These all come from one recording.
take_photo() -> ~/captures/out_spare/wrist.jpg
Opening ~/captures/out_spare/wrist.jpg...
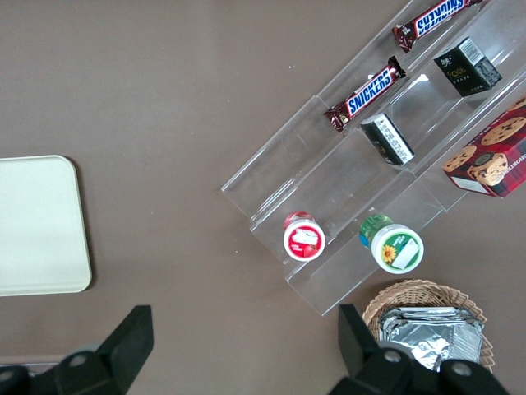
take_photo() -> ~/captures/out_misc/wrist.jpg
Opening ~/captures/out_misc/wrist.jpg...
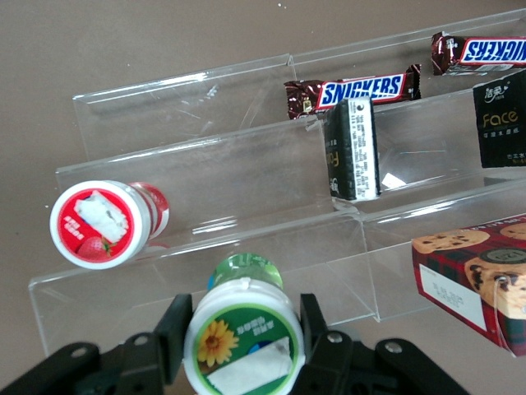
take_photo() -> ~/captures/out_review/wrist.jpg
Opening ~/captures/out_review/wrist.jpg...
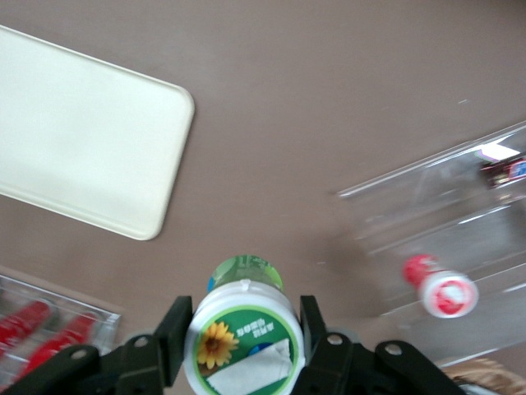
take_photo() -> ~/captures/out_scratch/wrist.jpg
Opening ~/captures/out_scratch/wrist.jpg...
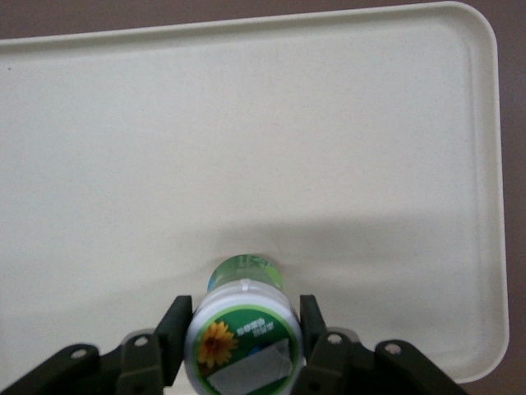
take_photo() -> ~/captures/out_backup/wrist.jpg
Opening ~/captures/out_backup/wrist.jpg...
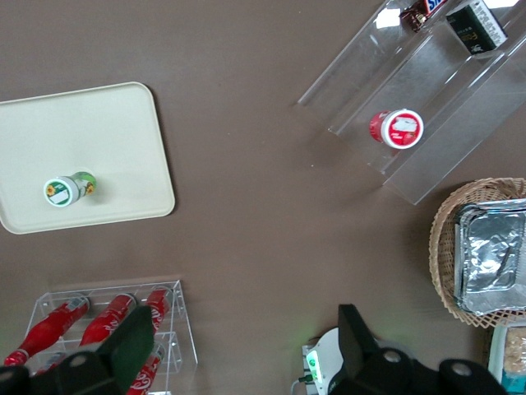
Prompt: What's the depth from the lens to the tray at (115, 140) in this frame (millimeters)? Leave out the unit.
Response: 625

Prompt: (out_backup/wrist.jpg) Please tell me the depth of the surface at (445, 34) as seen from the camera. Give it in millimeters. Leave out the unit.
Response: 561

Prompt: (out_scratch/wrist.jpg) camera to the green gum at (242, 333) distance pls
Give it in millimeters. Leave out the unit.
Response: 135

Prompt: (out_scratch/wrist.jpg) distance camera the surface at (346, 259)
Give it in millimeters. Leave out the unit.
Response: 228

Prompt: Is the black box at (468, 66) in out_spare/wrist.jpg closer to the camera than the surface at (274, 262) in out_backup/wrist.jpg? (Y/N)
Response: Y

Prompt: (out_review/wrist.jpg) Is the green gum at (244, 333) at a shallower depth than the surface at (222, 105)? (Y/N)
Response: Y

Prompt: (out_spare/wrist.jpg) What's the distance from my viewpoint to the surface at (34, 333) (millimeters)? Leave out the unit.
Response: 639

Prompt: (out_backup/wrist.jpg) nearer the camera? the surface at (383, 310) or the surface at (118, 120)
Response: surface at (118, 120)

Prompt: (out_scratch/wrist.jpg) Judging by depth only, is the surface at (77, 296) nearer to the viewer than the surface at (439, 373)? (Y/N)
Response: N

